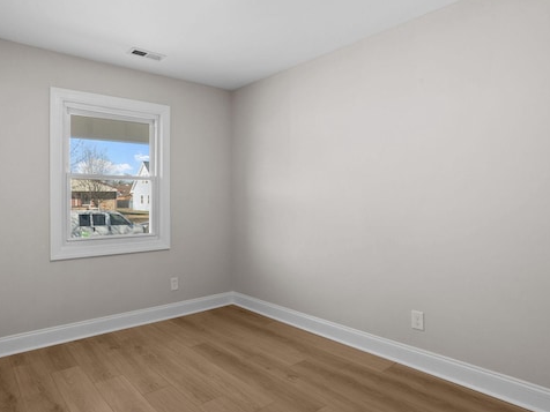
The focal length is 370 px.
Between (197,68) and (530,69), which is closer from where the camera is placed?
(530,69)

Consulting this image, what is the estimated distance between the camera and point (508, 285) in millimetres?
2326

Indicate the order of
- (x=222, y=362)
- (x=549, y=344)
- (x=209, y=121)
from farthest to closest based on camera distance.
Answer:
(x=209, y=121)
(x=222, y=362)
(x=549, y=344)

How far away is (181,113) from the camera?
3.84 meters

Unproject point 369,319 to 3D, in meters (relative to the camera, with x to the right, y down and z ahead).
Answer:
(0.74, 0.90, 2.99)

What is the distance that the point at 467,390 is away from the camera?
241cm

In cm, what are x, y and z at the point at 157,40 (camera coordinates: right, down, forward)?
(-94, -131, 289)

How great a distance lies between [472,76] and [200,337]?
9.27 feet

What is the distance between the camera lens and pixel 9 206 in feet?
8.96

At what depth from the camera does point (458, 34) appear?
2.52m

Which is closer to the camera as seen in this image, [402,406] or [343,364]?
[402,406]

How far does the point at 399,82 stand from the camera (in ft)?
9.21

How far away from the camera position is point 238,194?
13.8 ft

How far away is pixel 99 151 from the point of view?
3.35 metres

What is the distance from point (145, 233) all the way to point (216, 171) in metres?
1.06

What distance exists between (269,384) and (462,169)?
1879 millimetres

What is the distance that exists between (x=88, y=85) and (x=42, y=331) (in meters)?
2.14

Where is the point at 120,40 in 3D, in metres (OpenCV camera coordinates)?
(-1.23, -1.31, 2.85)

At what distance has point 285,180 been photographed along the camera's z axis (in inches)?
144

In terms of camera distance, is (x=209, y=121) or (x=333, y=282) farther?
(x=209, y=121)

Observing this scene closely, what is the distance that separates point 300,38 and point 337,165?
3.48ft

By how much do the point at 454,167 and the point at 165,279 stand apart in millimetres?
2761

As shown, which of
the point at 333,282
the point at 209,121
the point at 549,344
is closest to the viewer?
the point at 549,344
